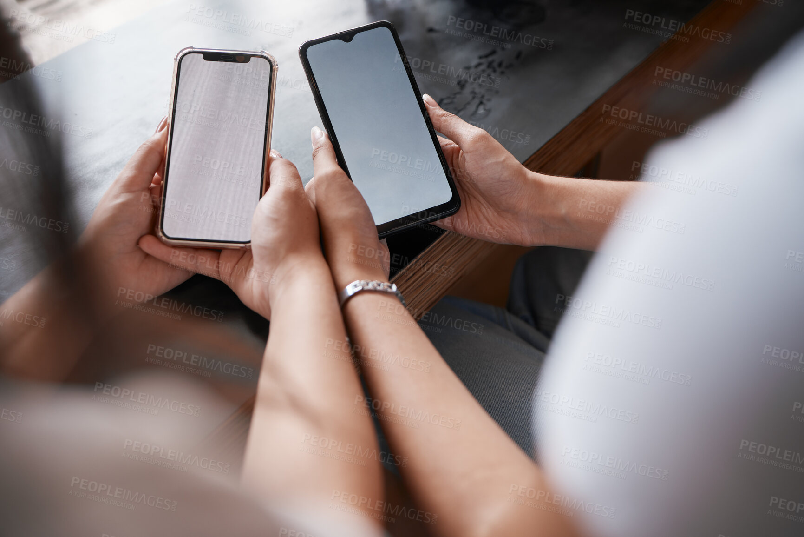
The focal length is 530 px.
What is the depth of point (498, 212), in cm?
48.9
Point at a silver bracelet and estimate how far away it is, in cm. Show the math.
Location: (369, 287)
Edge pixels: (337, 295), (397, 289)
Size in pixels = √((397 - 337)² + (295 - 289)²) = 60 px
Actual size ≈ 4.2 cm
Depth = focal length × actual size / size in pixels = 530 × 4.2 / 60 = 37.1 cm
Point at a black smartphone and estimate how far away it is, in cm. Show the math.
Location: (379, 126)
Edge pixels: (337, 34), (424, 222)
Size in pixels = √((424 - 337)² + (222 - 34)²) = 207 px
Actual size ≈ 17.5 cm
Depth = focal length × actual size / size in pixels = 530 × 17.5 / 207 = 44.8 cm
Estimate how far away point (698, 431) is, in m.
0.35
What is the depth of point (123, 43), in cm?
51.3
